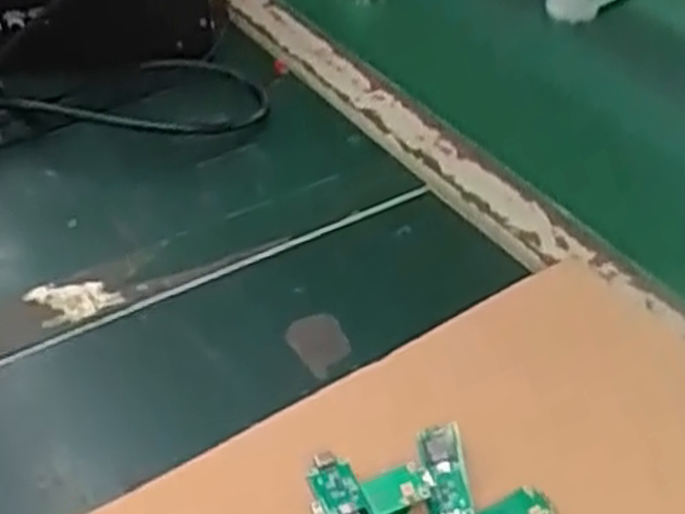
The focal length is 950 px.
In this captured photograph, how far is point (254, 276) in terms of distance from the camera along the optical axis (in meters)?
0.516

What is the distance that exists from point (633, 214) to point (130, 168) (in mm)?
489

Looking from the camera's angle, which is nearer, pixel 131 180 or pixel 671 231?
pixel 131 180

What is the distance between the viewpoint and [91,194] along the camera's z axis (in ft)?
1.798

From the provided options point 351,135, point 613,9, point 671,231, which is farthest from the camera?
point 671,231

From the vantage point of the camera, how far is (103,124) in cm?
57.5

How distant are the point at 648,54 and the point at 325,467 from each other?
51.8 cm

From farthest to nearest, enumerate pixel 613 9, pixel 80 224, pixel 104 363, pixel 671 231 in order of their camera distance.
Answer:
pixel 671 231 → pixel 613 9 → pixel 80 224 → pixel 104 363

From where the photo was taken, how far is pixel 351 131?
23.84 inches

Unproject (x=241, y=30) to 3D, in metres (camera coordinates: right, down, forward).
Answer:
(-0.077, -0.172, 0.715)

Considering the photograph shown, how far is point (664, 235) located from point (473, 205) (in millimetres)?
363

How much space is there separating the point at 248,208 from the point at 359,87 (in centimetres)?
14.7

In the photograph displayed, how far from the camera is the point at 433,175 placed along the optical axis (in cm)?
57.4

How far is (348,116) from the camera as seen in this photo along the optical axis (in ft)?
2.058

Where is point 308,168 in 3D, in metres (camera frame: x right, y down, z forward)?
(-0.021, -0.054, 0.578)

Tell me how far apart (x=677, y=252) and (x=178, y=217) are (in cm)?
50.1

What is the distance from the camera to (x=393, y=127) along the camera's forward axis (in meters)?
0.605

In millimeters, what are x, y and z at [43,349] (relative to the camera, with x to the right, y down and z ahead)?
(-149, 46, 467)

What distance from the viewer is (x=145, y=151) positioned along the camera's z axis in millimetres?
572

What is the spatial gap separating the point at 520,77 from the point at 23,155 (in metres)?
0.420

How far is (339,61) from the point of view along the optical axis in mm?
666

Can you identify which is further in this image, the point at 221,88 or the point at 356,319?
the point at 221,88

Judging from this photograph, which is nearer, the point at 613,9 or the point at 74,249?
the point at 74,249
